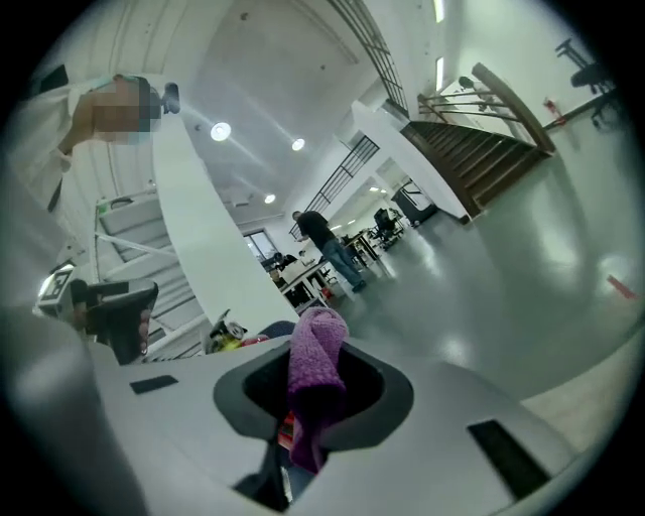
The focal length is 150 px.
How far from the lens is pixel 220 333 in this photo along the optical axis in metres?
0.20

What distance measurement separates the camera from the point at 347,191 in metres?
5.22

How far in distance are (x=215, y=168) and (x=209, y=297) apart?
4873 millimetres

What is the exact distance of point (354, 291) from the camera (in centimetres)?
237.1

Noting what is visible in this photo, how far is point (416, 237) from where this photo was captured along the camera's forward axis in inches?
100.38

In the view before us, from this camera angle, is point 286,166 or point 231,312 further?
point 286,166

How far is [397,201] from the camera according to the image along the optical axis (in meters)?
3.39

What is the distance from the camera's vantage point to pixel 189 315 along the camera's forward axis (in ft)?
4.69

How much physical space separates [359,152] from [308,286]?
4.90 m

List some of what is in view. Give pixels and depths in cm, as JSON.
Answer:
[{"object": "purple cloth", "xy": [314, 373], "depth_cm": 6.3}]

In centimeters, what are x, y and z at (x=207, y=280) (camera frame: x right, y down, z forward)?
(-36.2, 6.5, 42.6)

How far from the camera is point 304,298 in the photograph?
261.7 centimetres

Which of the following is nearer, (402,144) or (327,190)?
(402,144)

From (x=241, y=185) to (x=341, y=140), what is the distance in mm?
3825

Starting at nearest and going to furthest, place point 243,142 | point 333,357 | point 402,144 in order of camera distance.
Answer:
point 333,357, point 402,144, point 243,142

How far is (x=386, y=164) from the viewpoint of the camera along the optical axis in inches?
167.14

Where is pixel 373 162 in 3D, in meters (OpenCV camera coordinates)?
(1.773, -3.217, 4.361)

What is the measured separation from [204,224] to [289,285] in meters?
1.74
